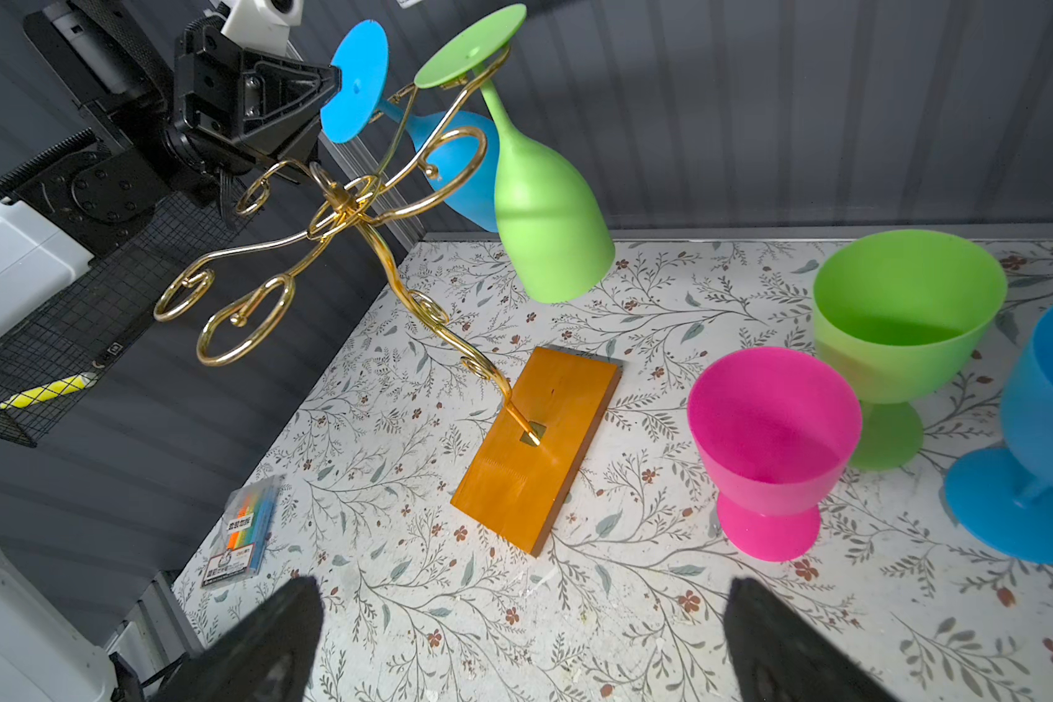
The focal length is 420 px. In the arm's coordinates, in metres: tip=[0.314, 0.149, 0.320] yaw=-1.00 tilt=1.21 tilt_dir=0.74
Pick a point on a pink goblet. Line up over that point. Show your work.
Pink goblet: pixel (775, 420)
Going straight down, the gripper lands at: (692, 697)
Offset right in the image ≈ 0.104 m
Offset up in the image ≈ 0.133 m
Image right, in the arm's axes = (cos(yaw), sin(yaw)) = (cos(-1.00), sin(-1.00)) = (0.540, -0.841)
Image up, in the arm's axes = (-sin(yaw), cos(yaw)) = (0.841, 0.540)
Move = offset right * image right + offset up * image up = 0.104 * (0.540, -0.841) + 0.133 * (0.841, 0.540) = (0.168, -0.016) m
Goal = tip + move = (0.314, 0.149) + (0.168, -0.016) = (0.482, 0.133) m
Distance to move = sqrt(0.168^2 + (-0.016)^2) = 0.169 m
Lined up already (within 0.02 m)? 0.169 >= 0.02, so no
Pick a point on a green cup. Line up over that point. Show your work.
Green cup: pixel (912, 290)
Going straight down, the gripper lands at: (692, 697)
Offset right in the image ≈ 0.205 m
Offset up in the image ≈ 0.184 m
Image right, in the arm's axes = (cos(yaw), sin(yaw)) = (cos(-1.00), sin(-1.00)) = (0.540, -0.841)
Image up, in the arm's axes = (-sin(yaw), cos(yaw)) = (0.841, 0.540)
Move = offset right * image right + offset up * image up = 0.205 * (0.540, -0.841) + 0.184 * (0.841, 0.540) = (0.265, -0.073) m
Goal = tip + move = (0.314, 0.149) + (0.265, -0.073) = (0.579, 0.076) m
Distance to move = sqrt(0.265^2 + (-0.073)^2) = 0.275 m
Lined up already (within 0.02 m)? 0.275 >= 0.02, so no
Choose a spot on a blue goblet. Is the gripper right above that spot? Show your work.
Blue goblet: pixel (1015, 513)
Going straight down, the gripper lands at: (692, 697)
Offset right in the image ≈ 0.236 m
Offset up in the image ≈ 0.085 m
Image right, in the arm's axes = (cos(yaw), sin(yaw)) = (cos(-1.00), sin(-1.00)) = (0.540, -0.841)
Image up, in the arm's axes = (-sin(yaw), cos(yaw)) = (0.841, 0.540)
Move = offset right * image right + offset up * image up = 0.236 * (0.540, -0.841) + 0.085 * (0.841, 0.540) = (0.199, -0.153) m
Goal = tip + move = (0.314, 0.149) + (0.199, -0.153) = (0.513, -0.004) m
Distance to move = sqrt(0.199^2 + (-0.153)^2) = 0.251 m
Lined up (within 0.02 m)? 0.251 >= 0.02, so no
